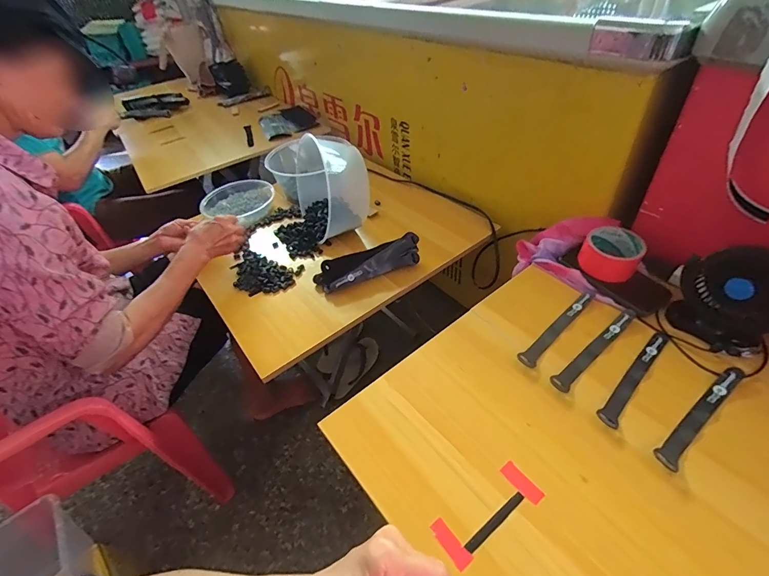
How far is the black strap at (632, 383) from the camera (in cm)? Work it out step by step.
Edge pixels: (658, 332), (604, 424)
Real size ≈ 14.3 cm
Apparent size = sqrt((658 - 604)^2 + (424 - 332)^2) = 107 px
Focal length ≈ 380 px
Depth = focal length * real size / apparent size = 380 * 14.3 / 107 = 50.8 cm
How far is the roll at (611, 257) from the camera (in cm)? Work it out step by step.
Edge pixels: (577, 253), (645, 253)
Real size ≈ 11.1 cm
Apparent size = 645 - 577 = 68 px
Depth = focal length * real size / apparent size = 380 * 11.1 / 68 = 62.0 cm
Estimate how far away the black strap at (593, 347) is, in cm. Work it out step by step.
Edge pixels: (631, 312), (555, 388)
Real size ≈ 15.4 cm
Apparent size = sqrt((631 - 555)^2 + (388 - 312)^2) = 107 px
Depth = focal length * real size / apparent size = 380 * 15.4 / 107 = 54.7 cm
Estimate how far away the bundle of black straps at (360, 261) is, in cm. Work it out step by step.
Edge pixels: (313, 281), (417, 246)
Real size ≈ 21.7 cm
Apparent size = sqrt((417 - 313)^2 + (281 - 246)^2) = 110 px
Depth = focal length * real size / apparent size = 380 * 21.7 / 110 = 75.0 cm
